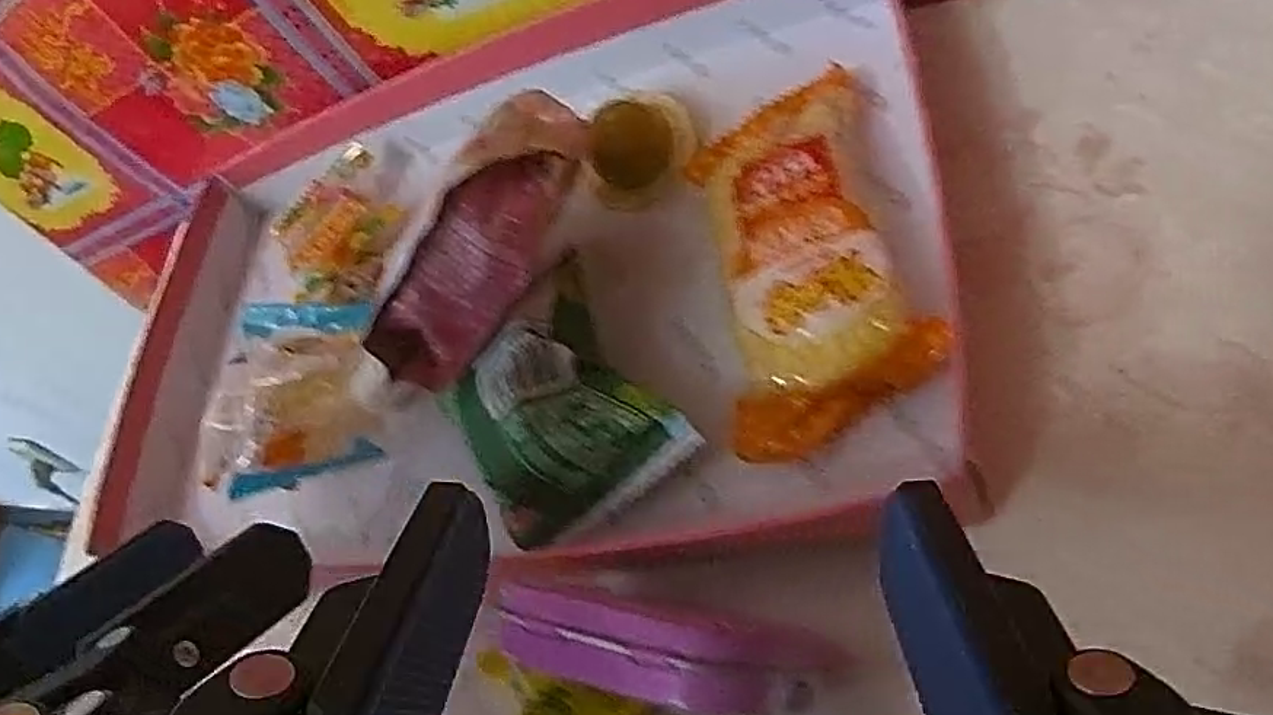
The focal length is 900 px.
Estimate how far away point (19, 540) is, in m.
1.30
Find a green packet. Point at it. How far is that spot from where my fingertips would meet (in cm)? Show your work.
Where the fingertips would meet: at (697, 514), depth ≈ 12.9 cm
Green packet: at (568, 439), depth ≈ 18.4 cm
Ahead = object depth - fingertip depth = 18.4 - 12.9 = 5.5 cm
Right of the fingertips ≈ -2.6 cm
Down from the fingertips ≈ -0.1 cm
Total distance = √(ahead² + right² + down²) = √(5.5² + (-2.6)² + (-0.1)²) = 6.1 cm
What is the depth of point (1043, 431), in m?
0.18
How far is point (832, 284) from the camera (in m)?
0.19
